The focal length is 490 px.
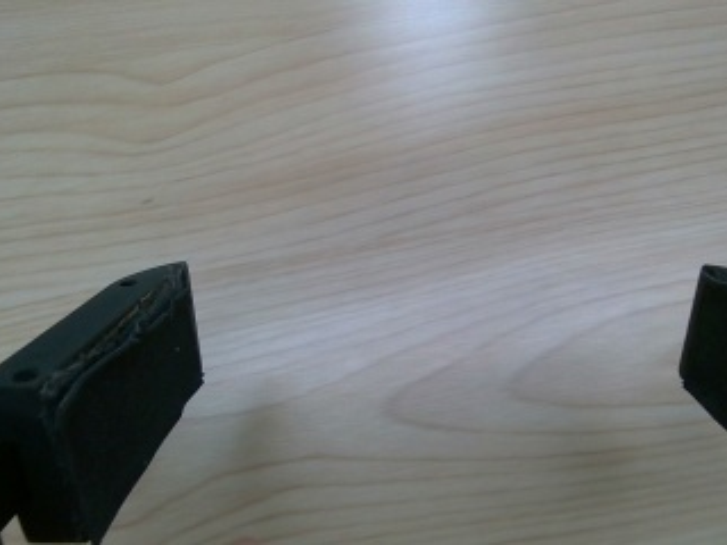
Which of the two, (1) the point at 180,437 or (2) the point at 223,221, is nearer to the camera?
(1) the point at 180,437

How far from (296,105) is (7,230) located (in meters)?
0.088

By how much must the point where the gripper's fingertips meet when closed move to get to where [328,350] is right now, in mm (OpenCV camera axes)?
(-24, 12, 6)

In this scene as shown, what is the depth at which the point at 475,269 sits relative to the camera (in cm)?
12.6

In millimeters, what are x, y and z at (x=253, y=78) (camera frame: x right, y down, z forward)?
(-36, -63, 161)

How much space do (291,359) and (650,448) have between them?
0.271 feet

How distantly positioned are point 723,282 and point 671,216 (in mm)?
73

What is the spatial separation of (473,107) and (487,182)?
2.9 centimetres

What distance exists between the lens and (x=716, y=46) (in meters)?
0.159

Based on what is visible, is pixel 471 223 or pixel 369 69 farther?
pixel 369 69

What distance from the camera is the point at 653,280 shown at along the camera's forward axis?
0.122 meters

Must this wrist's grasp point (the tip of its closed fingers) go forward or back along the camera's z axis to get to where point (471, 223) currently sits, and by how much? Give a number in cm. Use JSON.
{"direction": "forward", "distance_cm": 2.0}

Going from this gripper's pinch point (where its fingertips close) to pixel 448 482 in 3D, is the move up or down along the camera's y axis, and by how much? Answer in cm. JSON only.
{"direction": "down", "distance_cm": 3.8}

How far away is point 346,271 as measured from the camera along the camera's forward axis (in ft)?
0.419

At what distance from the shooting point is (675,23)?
0.165 meters

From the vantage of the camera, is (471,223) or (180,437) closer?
(180,437)

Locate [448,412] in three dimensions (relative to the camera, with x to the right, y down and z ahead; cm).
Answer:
(1.9, 3.1, 11.0)

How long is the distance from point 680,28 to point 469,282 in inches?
4.99

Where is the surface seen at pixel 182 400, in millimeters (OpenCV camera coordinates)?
(-30, 21, 83)

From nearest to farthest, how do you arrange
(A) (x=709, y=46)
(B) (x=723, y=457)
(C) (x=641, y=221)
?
(B) (x=723, y=457) < (C) (x=641, y=221) < (A) (x=709, y=46)

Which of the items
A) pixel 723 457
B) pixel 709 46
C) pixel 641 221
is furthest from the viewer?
pixel 709 46

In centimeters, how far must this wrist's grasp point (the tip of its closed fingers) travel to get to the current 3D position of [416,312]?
1.1

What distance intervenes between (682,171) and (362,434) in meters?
0.116

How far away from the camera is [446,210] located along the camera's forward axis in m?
0.135

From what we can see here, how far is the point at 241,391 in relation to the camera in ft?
0.377

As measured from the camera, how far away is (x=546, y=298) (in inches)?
4.77

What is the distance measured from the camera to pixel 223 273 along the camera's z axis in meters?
0.129
